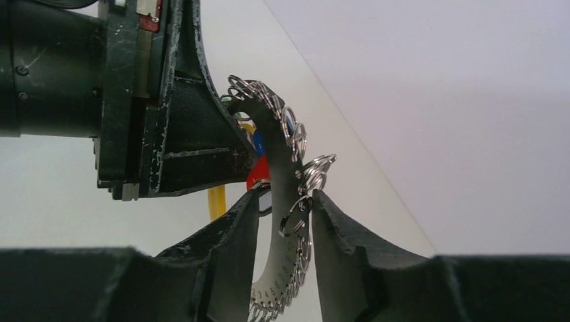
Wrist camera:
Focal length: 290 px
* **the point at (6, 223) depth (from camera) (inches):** 10.3
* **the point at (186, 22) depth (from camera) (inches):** 4.8
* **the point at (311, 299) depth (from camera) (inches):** 17.3
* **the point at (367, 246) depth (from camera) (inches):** 3.1
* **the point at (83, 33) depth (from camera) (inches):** 4.5
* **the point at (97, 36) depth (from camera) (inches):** 4.5
